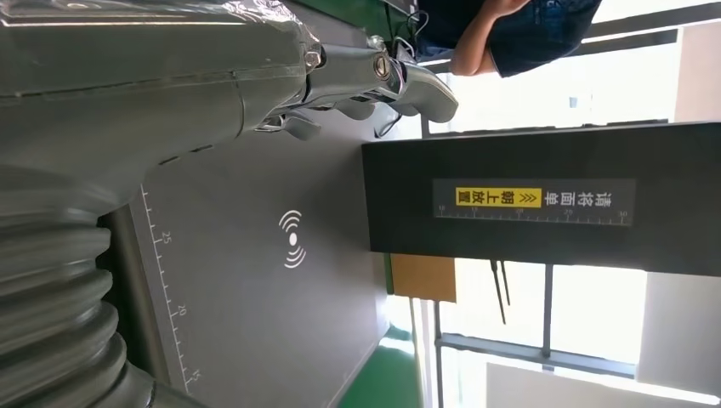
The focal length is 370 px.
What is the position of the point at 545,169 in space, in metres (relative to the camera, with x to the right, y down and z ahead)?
(0.201, -0.041, 0.400)

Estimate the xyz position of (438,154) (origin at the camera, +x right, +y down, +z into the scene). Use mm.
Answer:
(93, -64, 444)

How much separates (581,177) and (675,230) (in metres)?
0.10

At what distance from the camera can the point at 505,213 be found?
1.398ft

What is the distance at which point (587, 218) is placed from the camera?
39.3 cm

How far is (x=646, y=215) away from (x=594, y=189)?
0.06 meters

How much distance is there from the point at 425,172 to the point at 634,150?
0.707 ft

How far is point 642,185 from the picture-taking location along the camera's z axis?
1.205ft

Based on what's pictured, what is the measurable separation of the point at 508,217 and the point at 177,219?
346mm

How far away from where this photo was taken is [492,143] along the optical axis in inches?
16.42

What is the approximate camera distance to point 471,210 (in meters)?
0.44

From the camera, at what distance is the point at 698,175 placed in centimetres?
34.8

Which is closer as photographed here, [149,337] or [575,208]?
[149,337]

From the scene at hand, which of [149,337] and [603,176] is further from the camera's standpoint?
[603,176]

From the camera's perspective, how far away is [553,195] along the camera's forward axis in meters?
0.40

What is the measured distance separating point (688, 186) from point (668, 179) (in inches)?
0.67

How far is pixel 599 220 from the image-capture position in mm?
389

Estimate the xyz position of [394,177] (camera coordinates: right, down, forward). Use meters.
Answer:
(0.042, -0.039, 0.472)

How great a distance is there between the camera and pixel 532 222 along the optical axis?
1.365 ft
